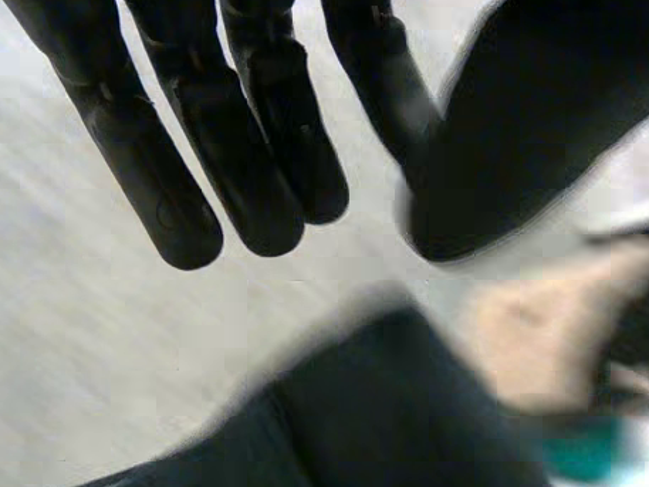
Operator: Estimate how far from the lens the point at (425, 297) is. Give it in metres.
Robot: roughly 0.798m
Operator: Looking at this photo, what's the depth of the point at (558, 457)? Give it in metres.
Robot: roughly 0.480m
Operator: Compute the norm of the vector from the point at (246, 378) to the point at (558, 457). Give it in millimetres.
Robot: roughly 365mm
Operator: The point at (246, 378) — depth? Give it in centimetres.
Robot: roughly 68.2cm
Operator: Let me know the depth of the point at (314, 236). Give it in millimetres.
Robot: roughly 743mm
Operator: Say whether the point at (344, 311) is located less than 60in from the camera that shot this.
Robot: yes
